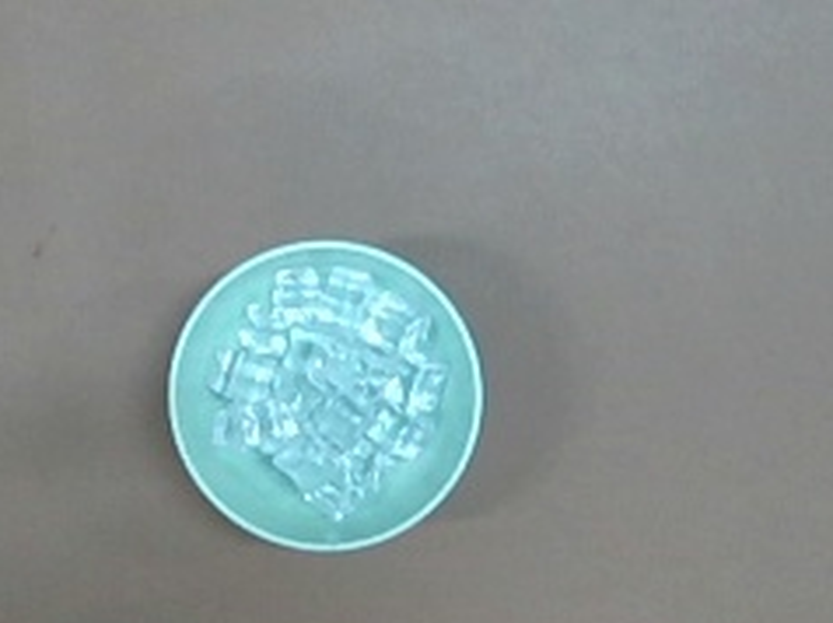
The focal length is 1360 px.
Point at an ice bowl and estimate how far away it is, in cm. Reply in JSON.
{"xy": [327, 404], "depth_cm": 60.1}
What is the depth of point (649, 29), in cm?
60.4
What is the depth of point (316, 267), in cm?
58.8
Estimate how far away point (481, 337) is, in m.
0.62
